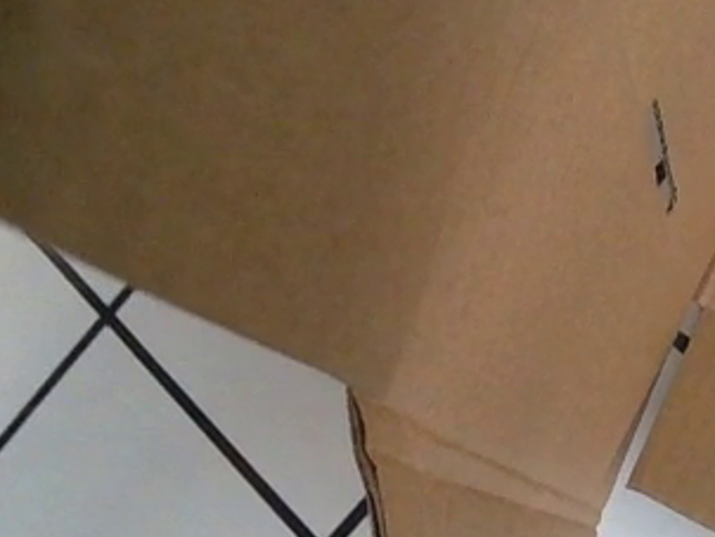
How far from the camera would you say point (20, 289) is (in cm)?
29.9

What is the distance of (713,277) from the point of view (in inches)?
8.12

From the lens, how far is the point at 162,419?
0.267 metres

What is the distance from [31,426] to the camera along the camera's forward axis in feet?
0.931

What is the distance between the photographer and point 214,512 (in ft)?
0.830

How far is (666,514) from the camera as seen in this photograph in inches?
8.25

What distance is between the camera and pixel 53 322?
0.955 ft

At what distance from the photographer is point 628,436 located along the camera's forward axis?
0.210 m

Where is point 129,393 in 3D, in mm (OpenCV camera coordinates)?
(-66, 37, 274)

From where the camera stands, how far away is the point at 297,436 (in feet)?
0.819

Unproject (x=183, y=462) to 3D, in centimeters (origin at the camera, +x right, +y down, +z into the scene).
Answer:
(-4.8, 5.4, 26.1)
